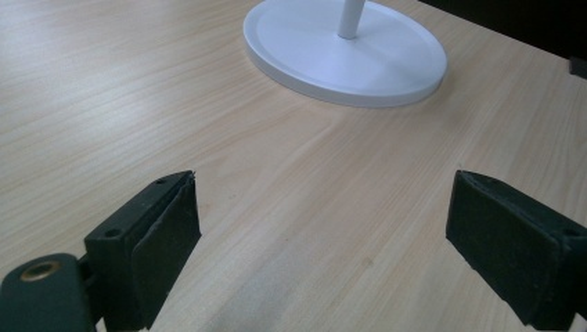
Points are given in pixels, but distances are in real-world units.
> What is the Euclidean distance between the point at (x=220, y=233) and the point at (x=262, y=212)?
about 1.0 inches
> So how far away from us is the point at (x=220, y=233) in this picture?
about 6.5 inches
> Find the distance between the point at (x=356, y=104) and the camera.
about 9.8 inches
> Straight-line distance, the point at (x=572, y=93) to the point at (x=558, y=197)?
about 6.9 inches
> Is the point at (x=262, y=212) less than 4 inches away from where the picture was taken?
no
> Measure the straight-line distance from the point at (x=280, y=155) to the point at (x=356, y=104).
about 3.4 inches
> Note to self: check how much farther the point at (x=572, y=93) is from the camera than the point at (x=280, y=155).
about 4.3 inches
